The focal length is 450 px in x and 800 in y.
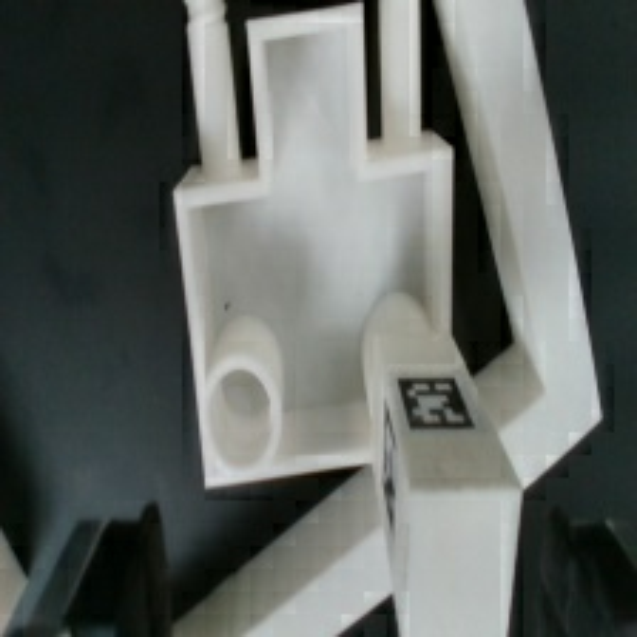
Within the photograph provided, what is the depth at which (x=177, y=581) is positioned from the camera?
22.7 cm

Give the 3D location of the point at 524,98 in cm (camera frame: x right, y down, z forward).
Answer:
(7.2, -4.3, 16.1)

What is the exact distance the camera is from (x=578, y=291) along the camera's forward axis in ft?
0.58

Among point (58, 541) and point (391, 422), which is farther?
point (58, 541)

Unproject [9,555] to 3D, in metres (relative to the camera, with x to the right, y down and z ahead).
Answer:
(-0.151, 0.066, 0.216)

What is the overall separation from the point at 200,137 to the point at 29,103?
7.1cm

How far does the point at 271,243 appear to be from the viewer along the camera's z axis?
0.19 meters

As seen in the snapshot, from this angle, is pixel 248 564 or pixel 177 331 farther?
pixel 248 564

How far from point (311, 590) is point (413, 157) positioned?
0.11 m

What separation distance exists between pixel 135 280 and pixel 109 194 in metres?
0.02

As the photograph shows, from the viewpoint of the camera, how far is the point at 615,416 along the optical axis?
0.22 m

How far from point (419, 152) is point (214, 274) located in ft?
0.30

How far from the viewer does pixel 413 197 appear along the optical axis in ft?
0.64

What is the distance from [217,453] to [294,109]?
0.09 m

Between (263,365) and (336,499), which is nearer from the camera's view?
(263,365)

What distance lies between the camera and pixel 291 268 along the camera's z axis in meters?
0.20

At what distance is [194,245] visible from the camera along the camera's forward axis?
0.565 feet

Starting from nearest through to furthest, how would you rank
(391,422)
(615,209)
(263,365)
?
(391,422) → (263,365) → (615,209)

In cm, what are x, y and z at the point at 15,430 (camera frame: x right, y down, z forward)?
(-14.1, 3.0, 20.6)

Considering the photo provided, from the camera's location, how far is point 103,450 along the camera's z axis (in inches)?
8.29

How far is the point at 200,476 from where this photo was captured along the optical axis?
0.22 m

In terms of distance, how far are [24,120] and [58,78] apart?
18 millimetres

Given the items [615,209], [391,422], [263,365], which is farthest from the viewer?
[615,209]
